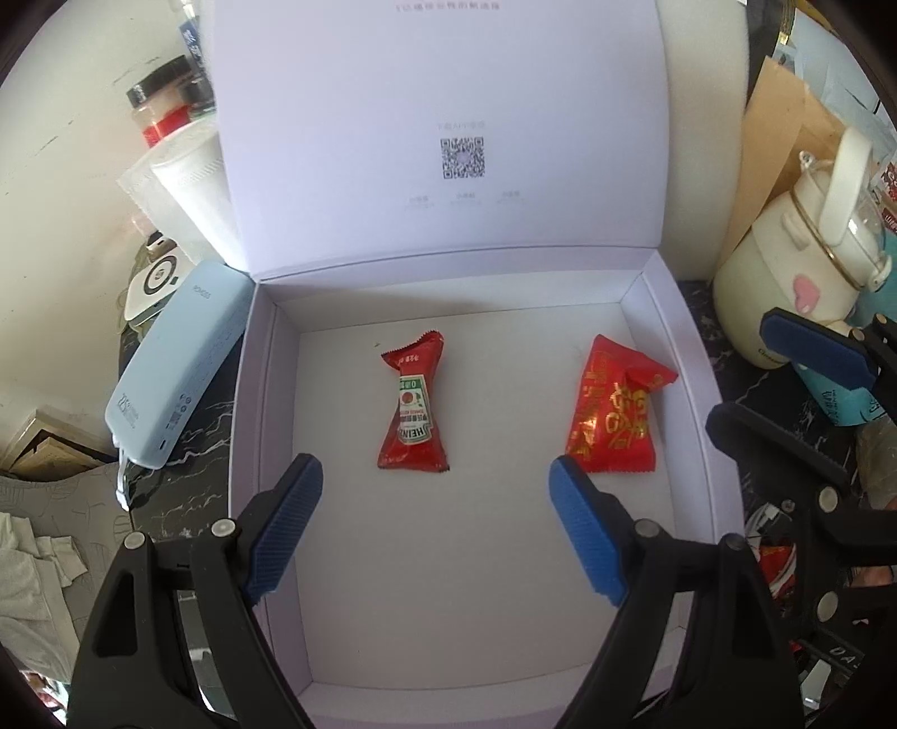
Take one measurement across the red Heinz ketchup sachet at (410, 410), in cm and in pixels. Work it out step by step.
True span ≈ 6.5 cm
Endpoints: (408, 345), (413, 469)
Apparent span = √((413 − 408)² + (469 − 345)²) = 124 px
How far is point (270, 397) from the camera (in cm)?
16.2
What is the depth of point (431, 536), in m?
0.158
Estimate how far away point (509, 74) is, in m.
0.109
